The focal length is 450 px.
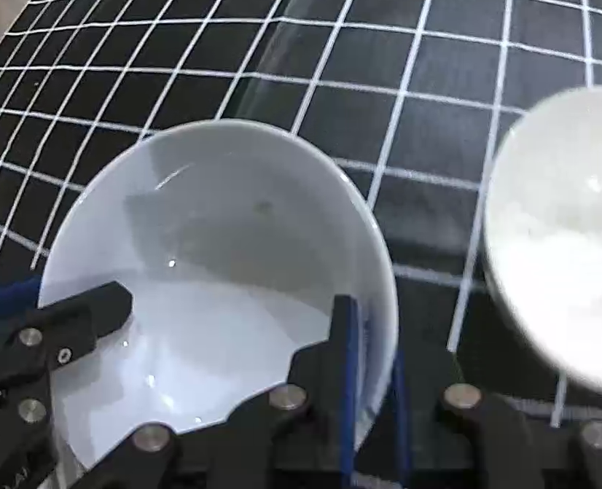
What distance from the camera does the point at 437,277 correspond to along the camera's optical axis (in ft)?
0.617

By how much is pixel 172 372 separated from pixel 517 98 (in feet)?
0.674

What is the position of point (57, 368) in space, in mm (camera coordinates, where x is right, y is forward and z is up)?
(-74, 117, -38)

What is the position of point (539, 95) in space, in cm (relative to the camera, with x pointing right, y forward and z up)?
(12.4, 20.0, 7.7)

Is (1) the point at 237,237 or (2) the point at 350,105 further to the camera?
(2) the point at 350,105

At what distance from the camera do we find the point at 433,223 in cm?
19.6

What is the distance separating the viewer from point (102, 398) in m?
0.129

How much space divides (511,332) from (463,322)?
0.021 meters

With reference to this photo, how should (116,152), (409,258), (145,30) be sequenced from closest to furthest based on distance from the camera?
1. (409,258)
2. (116,152)
3. (145,30)

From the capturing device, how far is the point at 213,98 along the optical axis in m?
0.257

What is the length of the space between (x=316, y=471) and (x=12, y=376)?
0.255 feet

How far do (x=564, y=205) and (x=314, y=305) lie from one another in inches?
4.40

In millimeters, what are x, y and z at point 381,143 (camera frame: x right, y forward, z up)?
(40, 216, 51)

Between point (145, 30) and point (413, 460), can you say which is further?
point (145, 30)

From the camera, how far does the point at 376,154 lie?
0.215 m

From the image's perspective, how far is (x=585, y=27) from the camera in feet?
0.667

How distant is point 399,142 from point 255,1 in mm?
159

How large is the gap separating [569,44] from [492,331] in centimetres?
17.2

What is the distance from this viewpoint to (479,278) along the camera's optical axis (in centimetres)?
18.2

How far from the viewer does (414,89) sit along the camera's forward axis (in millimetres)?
221

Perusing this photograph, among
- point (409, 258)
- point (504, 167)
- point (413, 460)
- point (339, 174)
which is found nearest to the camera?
point (413, 460)

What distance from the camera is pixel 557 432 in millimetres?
67

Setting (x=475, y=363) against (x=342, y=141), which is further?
(x=342, y=141)
